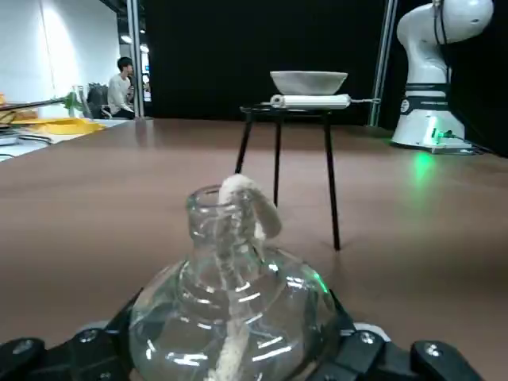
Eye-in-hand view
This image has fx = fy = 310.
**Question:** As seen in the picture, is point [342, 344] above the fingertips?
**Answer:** no

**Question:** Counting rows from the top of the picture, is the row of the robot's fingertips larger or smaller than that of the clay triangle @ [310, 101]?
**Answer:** larger

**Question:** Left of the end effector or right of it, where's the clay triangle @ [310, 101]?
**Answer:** right

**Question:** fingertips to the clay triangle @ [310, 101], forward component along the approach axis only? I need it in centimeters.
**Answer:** 11.1 cm

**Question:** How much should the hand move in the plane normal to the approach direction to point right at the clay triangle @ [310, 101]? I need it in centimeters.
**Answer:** right: 5.1 cm, up: 11.4 cm

